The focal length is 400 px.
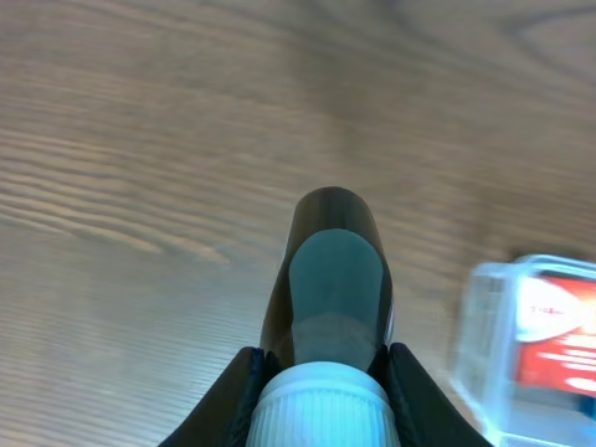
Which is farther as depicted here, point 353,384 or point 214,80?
point 214,80

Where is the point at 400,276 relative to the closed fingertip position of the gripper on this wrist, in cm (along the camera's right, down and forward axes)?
(8.6, 1.1, 24.9)

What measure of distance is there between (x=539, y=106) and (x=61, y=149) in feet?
1.380

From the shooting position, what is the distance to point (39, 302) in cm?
34.8

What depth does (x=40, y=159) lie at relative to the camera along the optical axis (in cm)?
35.3

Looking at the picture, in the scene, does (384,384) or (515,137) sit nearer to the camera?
(384,384)

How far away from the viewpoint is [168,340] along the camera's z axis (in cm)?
34.4

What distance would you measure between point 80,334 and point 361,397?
34.4 cm

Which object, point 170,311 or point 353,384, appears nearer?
point 353,384

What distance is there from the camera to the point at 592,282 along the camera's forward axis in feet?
1.002

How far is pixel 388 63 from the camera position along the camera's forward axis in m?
0.352

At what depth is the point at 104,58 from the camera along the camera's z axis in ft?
1.169

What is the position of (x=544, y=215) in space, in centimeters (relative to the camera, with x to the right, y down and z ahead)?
(21.6, -0.7, 34.4)

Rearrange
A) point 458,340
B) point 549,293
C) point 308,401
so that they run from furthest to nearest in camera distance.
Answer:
point 458,340 → point 549,293 → point 308,401

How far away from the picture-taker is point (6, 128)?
1.165 feet

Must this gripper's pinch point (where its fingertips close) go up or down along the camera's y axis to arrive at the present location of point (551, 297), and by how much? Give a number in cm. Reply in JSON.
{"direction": "down", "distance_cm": 2.3}

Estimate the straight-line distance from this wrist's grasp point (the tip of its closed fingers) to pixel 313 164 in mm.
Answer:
268

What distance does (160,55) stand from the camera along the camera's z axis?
0.356 m

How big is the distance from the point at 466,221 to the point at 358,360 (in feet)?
0.979

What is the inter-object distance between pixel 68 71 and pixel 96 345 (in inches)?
9.39

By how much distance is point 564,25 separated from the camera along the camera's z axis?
1.151ft

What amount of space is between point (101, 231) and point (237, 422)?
0.324 metres

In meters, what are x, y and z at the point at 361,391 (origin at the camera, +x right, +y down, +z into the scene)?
(0.011, 0.030, 0.071)

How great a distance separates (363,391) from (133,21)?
38.6cm

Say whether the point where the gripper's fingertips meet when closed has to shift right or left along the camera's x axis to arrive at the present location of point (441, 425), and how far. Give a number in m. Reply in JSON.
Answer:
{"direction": "right", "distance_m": 0.019}

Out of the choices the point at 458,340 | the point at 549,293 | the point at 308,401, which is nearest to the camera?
the point at 308,401

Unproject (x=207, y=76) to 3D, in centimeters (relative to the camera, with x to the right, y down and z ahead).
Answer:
(-7.8, -12.8, 35.4)
